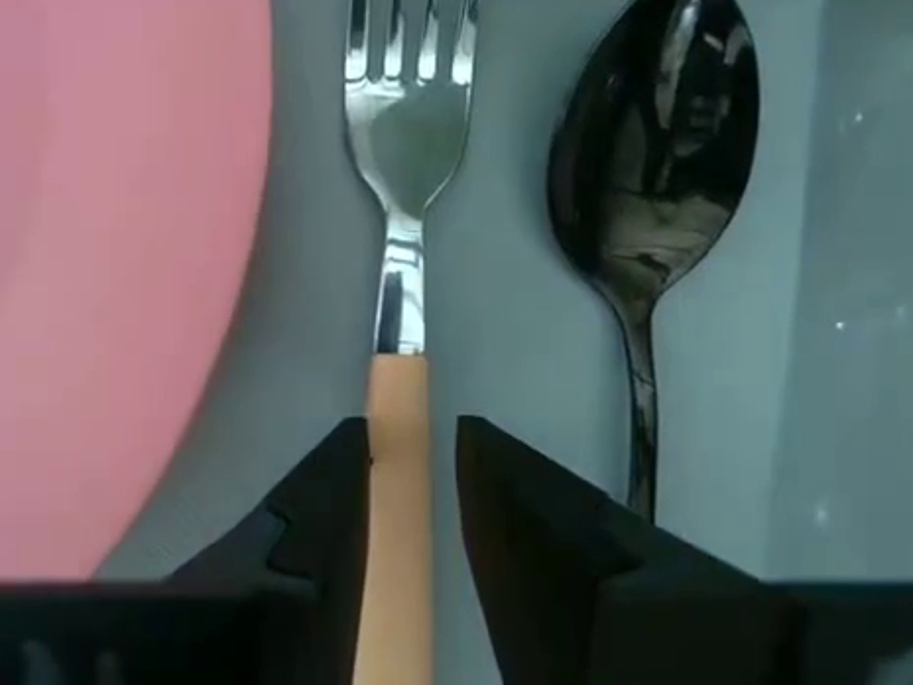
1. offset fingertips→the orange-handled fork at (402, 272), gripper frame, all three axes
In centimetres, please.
0.3 left, then 2.4 up, then 2.0 forward
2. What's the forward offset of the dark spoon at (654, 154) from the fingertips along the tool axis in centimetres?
2.5
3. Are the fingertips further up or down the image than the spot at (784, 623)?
up
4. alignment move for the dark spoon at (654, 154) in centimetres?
4.3 right, then 4.5 up
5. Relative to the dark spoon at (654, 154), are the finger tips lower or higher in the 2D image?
lower
